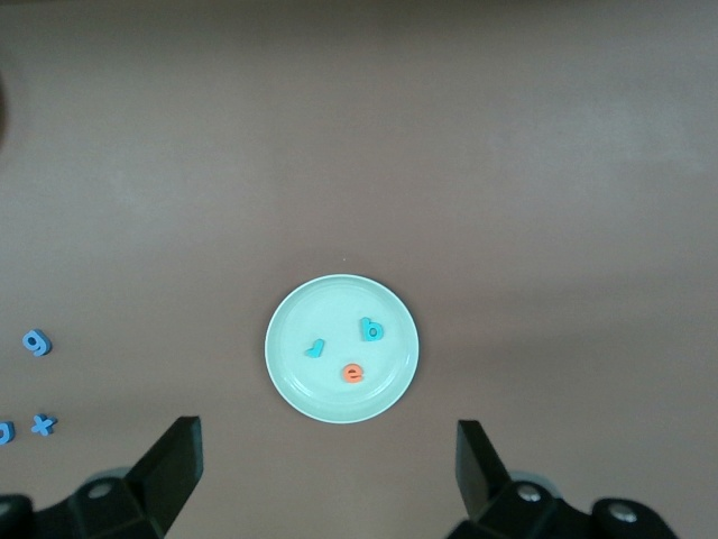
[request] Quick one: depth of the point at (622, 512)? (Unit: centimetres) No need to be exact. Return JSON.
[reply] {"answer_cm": 9}
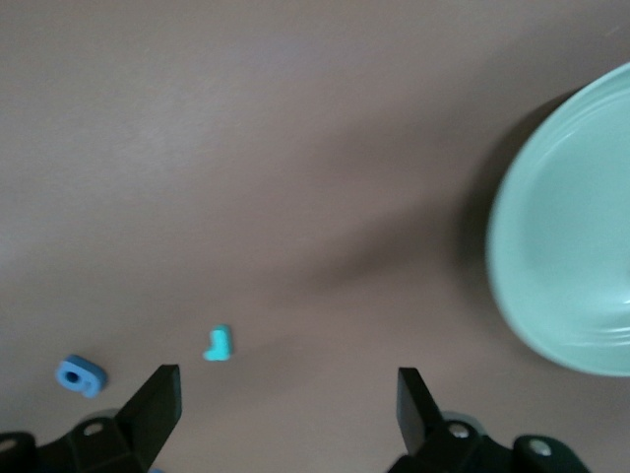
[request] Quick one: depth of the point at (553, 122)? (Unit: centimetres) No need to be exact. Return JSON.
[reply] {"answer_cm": 21}
